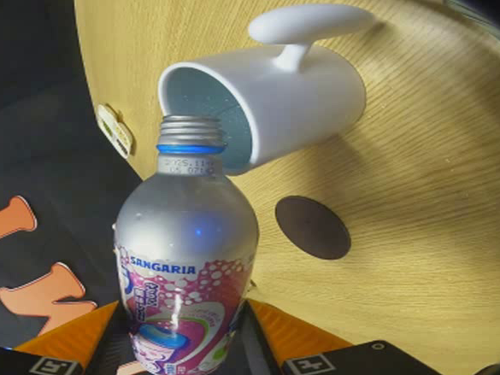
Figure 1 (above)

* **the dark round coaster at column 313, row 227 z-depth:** 24.3 cm
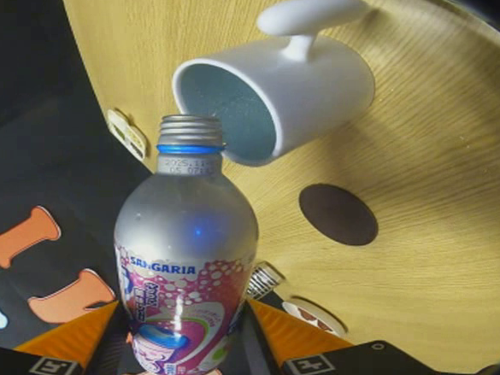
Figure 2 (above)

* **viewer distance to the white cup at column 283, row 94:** 10.1 cm
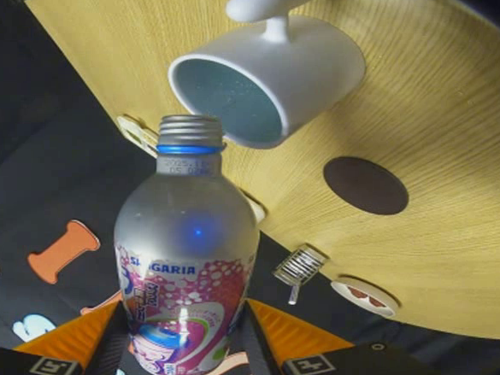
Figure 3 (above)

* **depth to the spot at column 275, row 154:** 29.4 cm
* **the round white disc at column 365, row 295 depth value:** 45.8 cm
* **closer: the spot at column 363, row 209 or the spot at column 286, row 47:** the spot at column 286, row 47
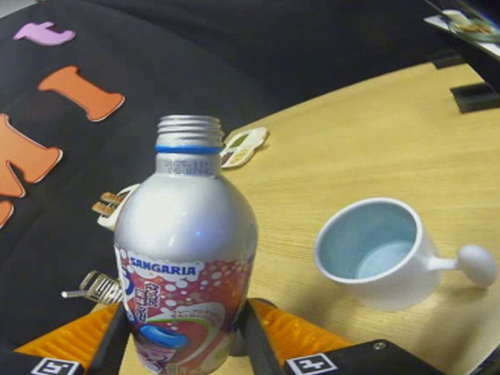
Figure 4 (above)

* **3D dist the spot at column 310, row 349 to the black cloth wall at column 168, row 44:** 82.5 cm
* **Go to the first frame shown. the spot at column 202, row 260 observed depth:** 9.2 cm
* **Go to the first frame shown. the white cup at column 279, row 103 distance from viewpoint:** 10.5 cm
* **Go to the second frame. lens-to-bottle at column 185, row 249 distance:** 9.0 cm
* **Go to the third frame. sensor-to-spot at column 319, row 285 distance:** 76.5 cm
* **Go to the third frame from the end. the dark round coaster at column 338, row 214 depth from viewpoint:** 24.3 cm
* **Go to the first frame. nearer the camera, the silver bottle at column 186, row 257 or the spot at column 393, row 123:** the silver bottle at column 186, row 257
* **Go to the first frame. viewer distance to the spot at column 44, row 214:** 53.0 cm
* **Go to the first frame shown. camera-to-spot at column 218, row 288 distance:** 9.9 cm
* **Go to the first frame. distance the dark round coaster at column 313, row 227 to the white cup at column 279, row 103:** 16.3 cm
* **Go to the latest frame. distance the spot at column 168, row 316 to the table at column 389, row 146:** 29.5 cm
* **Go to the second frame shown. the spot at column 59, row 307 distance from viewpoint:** 51.1 cm
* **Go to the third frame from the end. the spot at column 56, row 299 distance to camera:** 51.4 cm
